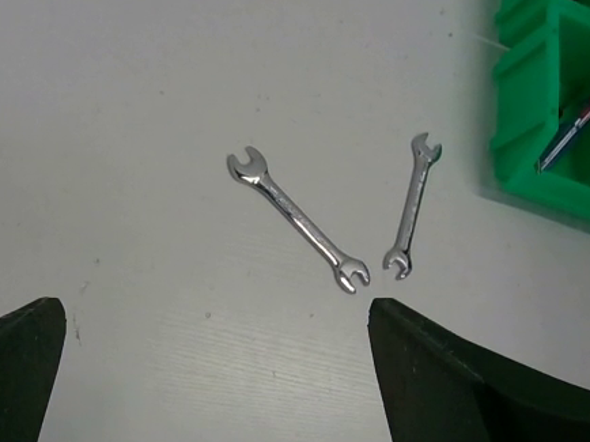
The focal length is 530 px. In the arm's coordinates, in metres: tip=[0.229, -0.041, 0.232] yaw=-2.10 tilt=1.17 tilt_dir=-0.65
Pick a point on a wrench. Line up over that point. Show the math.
Wrench: at (427, 155)
Spot straight below the gripper: (139, 362)
Error right in the picture: about 0.261 m
Error up in the picture: about 0.194 m
Picture right, in the arm's axes = (cos(yaw), sin(yaw)) = (cos(-2.10), sin(-2.10)) = (-0.505, -0.863)
Picture up, in the arm's axes = (-sin(yaw), cos(yaw)) = (0.863, -0.505)
Move = error right * picture right + error up * picture up = 0.261 * (-0.505, -0.863) + 0.194 * (0.863, -0.505) = (0.036, -0.323) m
New position = tip + move = (0.229, -0.041) + (0.036, -0.323) = (0.265, -0.364) m
Length of the move = sqrt(0.036^2 + (-0.323)^2) = 0.325 m
Lined up already (within 0.02 m)? 0.325 >= 0.02, so no
